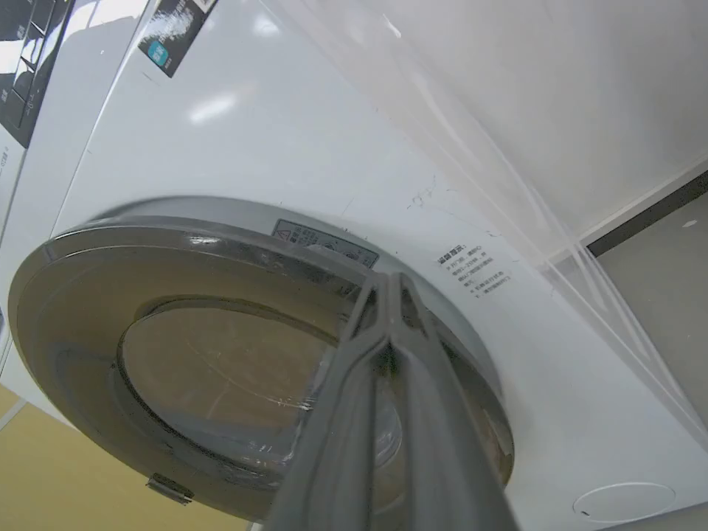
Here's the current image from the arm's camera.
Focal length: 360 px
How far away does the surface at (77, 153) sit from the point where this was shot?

Estimated at 10.3 inches.

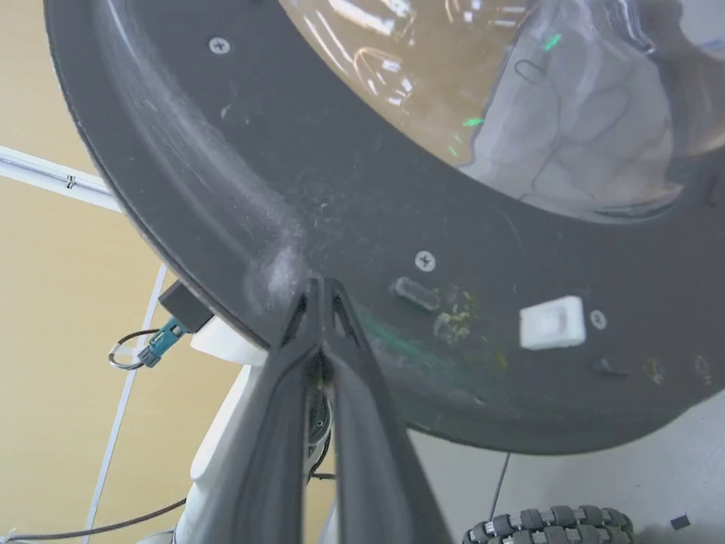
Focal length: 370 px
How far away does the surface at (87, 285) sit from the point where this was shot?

Estimated at 27.8 inches.

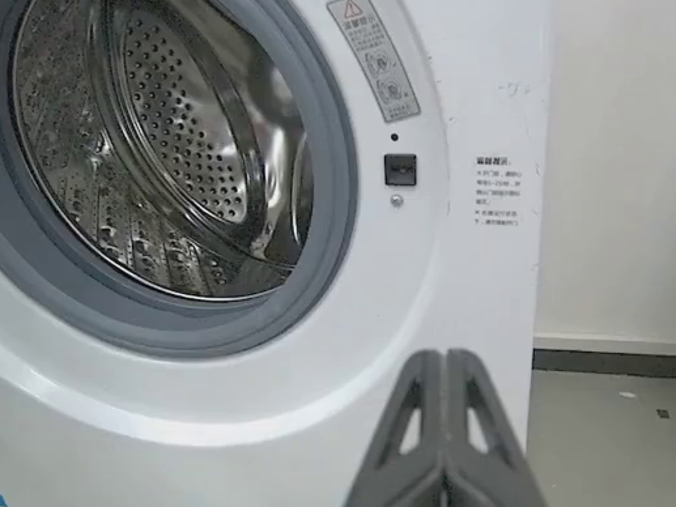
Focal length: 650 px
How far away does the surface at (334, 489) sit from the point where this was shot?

Estimated at 22.2 inches.

